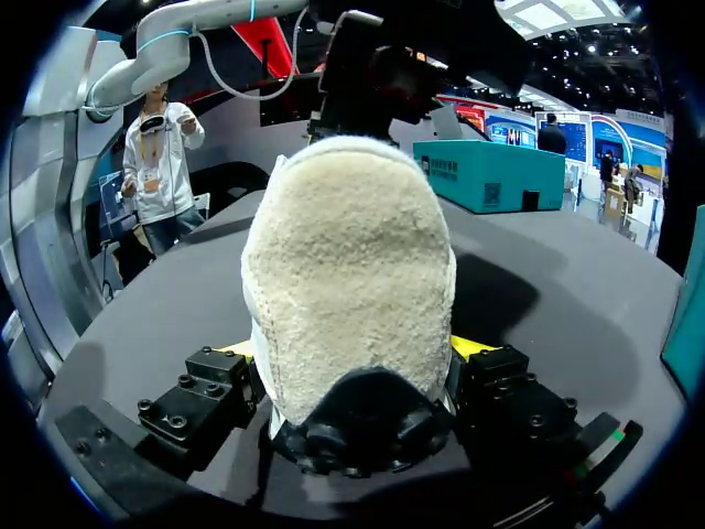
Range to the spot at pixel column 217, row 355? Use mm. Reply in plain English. The distance between the lens and the spot at pixel column 217, row 355 is 74 millimeters.
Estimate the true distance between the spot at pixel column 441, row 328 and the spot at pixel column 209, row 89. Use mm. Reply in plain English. The 3D distance between the spot at pixel column 441, row 328 and the spot at pixel column 209, row 89 comes to 3836 millimeters.
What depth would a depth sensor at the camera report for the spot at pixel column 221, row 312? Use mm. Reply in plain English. Looking through the camera, the spot at pixel column 221, row 312 is about 189 millimeters away.
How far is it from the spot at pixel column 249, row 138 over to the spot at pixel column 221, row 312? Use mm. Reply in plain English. The vector from the spot at pixel column 249, row 138 to the spot at pixel column 221, row 312 has a length of 2650 millimeters.
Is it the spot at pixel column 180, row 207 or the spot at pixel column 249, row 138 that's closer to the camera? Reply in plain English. Between the spot at pixel column 180, row 207 and the spot at pixel column 249, row 138, the lens is nearest to the spot at pixel column 180, row 207.
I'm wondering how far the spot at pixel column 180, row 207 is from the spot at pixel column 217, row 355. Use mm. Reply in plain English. The spot at pixel column 217, row 355 and the spot at pixel column 180, row 207 are 1435 millimeters apart.
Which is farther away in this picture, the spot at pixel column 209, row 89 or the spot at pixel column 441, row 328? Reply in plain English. Comparing how far the spot at pixel column 209, row 89 and the spot at pixel column 441, row 328 are from the camera, the farther is the spot at pixel column 209, row 89.
